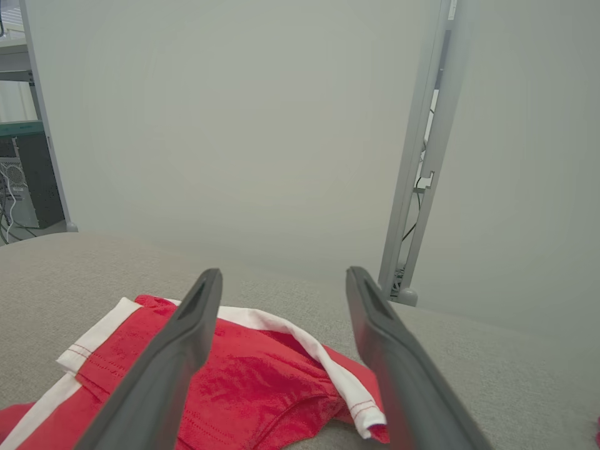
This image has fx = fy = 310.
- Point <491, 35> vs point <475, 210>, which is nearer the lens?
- Point <491, 35>
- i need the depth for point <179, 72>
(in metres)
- ~0.699 m
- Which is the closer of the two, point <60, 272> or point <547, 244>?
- Point <60, 272>
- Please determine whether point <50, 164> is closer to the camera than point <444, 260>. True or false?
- False
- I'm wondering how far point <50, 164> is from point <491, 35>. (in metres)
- ~1.888 m
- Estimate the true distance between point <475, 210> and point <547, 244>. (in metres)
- ~0.139 m
